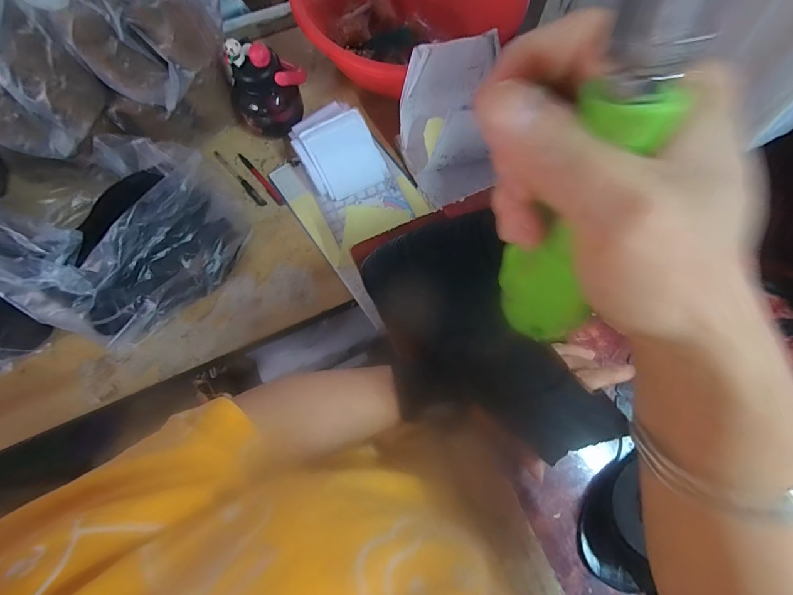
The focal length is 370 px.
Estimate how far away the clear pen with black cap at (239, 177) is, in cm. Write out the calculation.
Opposite edges: (214, 151), (264, 206)
Physical span across the view ~ 13.5 cm
Span in pixels = sqrt((264 - 214)**2 + (206 - 151)**2) = 74 px
Depth = focal length * physical span / span in pixels = 370 * 13.5 / 74 = 67.5 cm
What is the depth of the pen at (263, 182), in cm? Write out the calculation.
Opposite edges: (239, 154), (283, 204)
Physical span across the view ~ 12.3 cm
Span in pixels = sqrt((283 - 239)**2 + (204 - 154)**2) = 67 px
Depth = focal length * physical span / span in pixels = 370 * 12.3 / 67 = 67.9 cm
